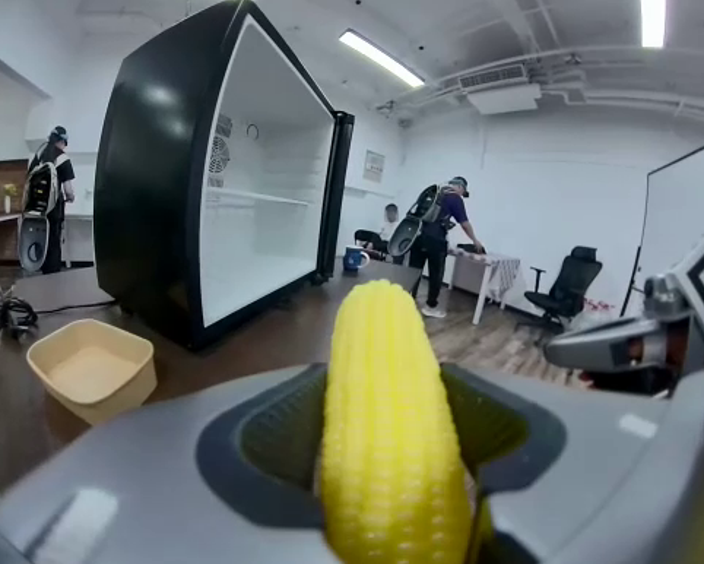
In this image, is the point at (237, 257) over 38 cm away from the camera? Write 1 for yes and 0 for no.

1

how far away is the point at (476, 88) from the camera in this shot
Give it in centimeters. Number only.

197.3

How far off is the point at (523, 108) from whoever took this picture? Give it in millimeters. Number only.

1969

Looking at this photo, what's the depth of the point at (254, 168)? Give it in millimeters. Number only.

558

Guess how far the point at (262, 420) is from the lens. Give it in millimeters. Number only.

71

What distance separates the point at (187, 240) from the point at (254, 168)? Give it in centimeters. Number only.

43.6

